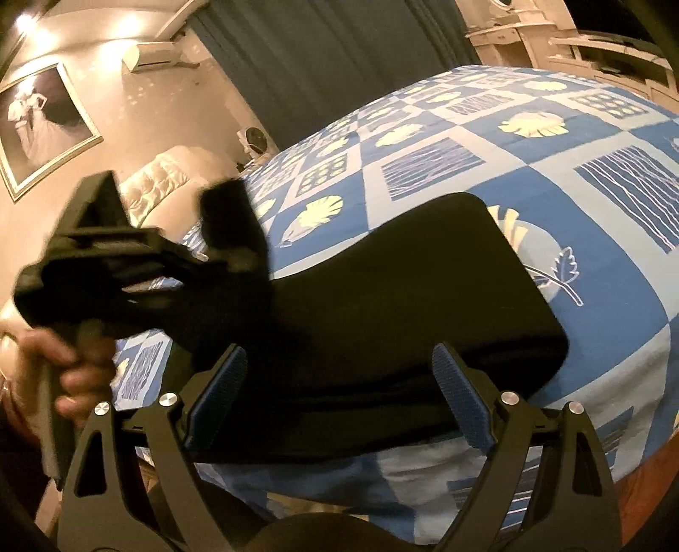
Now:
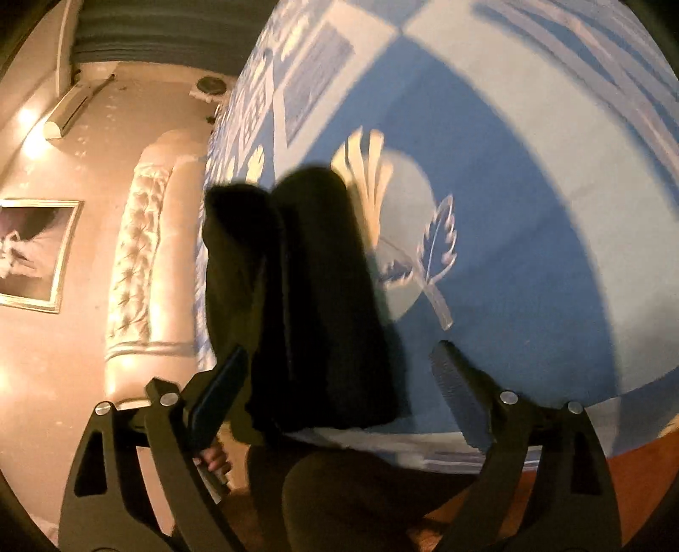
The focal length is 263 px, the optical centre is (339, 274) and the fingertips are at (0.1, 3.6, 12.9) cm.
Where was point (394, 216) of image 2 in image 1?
[526, 254]
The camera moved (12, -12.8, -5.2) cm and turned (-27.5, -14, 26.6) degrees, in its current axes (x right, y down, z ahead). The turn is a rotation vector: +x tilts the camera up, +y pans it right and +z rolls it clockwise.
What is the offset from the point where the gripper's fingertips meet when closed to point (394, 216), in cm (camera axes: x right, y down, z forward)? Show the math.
In image 1: (526, 254)
Lens distortion: too large to triangulate
Depth ≈ 14.4 cm
Right of the camera ≈ 3.1 cm
Down from the camera ≈ -3.3 cm
Offset = (right, down, depth) - fingertips = (3.1, -3.3, 14.4) - (0.1, 3.6, 12.9) = (3.0, -6.9, 1.5) cm
Is that point where the fingertips would close? no
